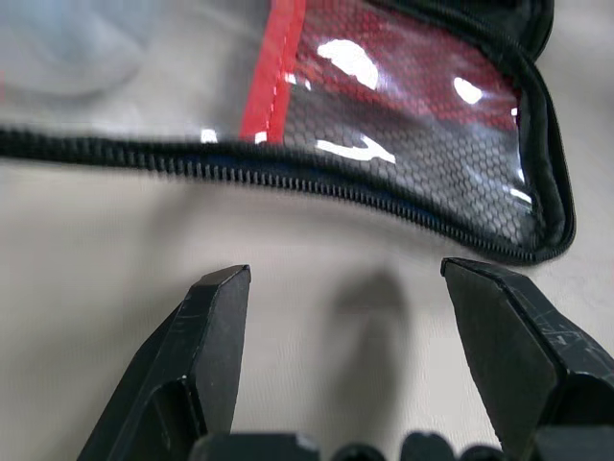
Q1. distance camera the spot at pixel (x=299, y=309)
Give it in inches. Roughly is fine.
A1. I'd estimate 4 in.

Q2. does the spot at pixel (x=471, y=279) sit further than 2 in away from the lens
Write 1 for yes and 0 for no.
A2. 1

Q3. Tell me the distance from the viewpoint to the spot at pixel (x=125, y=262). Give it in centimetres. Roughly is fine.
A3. Estimated at 11 cm.

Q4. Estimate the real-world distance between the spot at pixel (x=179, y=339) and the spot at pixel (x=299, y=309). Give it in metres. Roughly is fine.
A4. Looks like 0.05 m.

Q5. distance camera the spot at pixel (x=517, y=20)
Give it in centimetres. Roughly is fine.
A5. I'd say 19 cm.

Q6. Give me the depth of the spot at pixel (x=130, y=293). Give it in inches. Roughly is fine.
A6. It's roughly 4 in from the lens.

